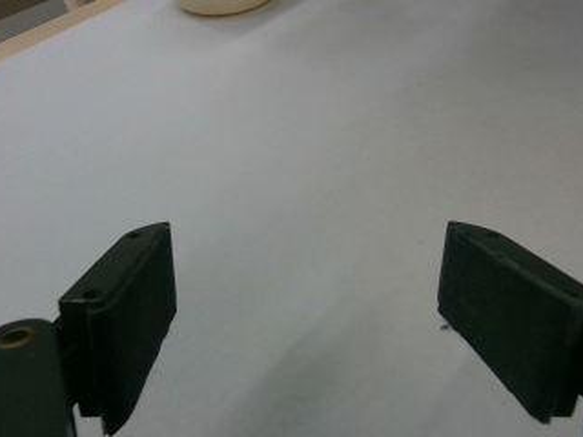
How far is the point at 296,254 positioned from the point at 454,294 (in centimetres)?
8.9

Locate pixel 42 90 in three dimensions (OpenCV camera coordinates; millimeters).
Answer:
(-183, -95, 282)

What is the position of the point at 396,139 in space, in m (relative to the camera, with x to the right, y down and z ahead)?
(0.057, -0.043, 0.219)

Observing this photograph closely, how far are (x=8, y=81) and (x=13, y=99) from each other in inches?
1.20

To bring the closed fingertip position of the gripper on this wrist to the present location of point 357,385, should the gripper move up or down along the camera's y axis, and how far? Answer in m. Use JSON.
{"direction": "down", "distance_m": 0.051}

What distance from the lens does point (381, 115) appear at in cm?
23.2

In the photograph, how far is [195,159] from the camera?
0.22m

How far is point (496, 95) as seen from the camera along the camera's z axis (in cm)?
23.6

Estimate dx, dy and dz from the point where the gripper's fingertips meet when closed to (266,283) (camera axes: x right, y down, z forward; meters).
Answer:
(-0.015, 0.020, 0.054)

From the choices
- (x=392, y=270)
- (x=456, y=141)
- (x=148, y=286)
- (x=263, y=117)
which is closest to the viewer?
(x=148, y=286)

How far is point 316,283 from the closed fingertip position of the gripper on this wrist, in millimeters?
56

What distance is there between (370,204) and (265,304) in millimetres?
71

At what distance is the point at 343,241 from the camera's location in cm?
17.9

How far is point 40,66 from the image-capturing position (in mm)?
304

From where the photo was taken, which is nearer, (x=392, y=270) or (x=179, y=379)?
(x=179, y=379)

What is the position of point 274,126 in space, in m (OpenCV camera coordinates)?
(-0.010, -0.054, 0.234)

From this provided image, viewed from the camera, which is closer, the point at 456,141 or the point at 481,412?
the point at 481,412

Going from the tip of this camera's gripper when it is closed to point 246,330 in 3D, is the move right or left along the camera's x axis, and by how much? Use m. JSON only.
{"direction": "left", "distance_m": 0.023}

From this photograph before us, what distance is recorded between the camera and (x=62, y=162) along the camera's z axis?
0.749ft

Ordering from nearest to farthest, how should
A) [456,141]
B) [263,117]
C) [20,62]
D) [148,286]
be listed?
1. [148,286]
2. [456,141]
3. [263,117]
4. [20,62]

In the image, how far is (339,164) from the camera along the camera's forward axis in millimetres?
209

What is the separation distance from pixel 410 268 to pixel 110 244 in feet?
0.46

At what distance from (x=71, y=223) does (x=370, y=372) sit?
0.525 ft

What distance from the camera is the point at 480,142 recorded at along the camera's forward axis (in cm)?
21.2

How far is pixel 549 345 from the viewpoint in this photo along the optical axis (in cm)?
7.1

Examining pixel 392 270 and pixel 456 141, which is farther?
pixel 456 141

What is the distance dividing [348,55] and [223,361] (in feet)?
0.73
